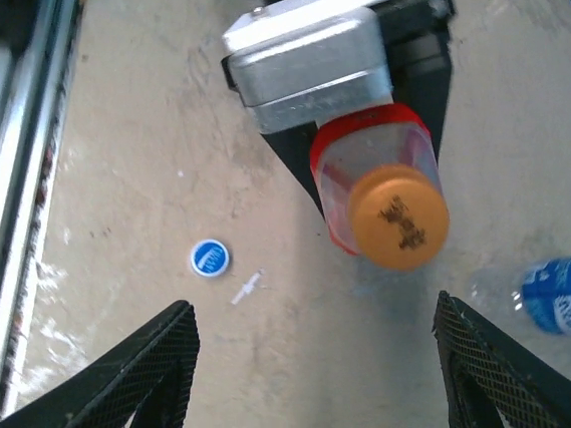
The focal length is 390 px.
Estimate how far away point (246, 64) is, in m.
0.104
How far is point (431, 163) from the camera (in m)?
0.156
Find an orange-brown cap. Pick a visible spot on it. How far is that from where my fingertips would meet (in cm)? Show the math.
Where the fingertips would meet: pixel (316, 319), depth ~ 9.6 cm
Orange-brown cap: pixel (397, 212), depth ~ 11.7 cm
Ahead = object depth - fingertip depth = 11.7 - 9.6 = 2.1 cm
Right of the fingertips ~ 2.5 cm
Down from the fingertips ~ -2.4 cm
Total distance = sqrt(ahead**2 + right**2 + down**2) = sqrt(2.1**2 + 2.5**2 + (-2.4)**2) = 4.1 cm
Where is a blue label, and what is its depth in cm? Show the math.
Position in the image: (552, 297)
Edge pixels: (550, 262), (564, 333)
Apparent span = sqrt((564 - 550)**2 + (333 - 262)**2) = 72 px
Actual span ~ 5.7 cm
Distance = focal length * actual span / apparent span = 390 * 5.7 / 72 = 30.9 cm
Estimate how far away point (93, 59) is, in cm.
33.4
